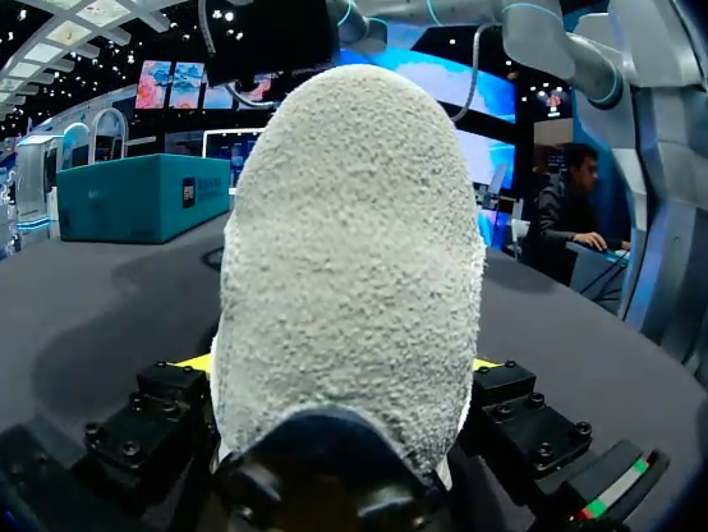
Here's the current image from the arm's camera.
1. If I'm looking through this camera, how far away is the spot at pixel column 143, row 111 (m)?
The spot at pixel column 143, row 111 sits about 3.220 m away.
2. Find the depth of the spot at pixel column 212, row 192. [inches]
21.3 in or so.
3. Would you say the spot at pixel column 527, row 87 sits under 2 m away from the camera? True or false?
false
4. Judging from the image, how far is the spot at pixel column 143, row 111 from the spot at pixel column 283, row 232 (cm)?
Straight line: 570.4 cm.
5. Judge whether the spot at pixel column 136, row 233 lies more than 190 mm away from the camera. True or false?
true
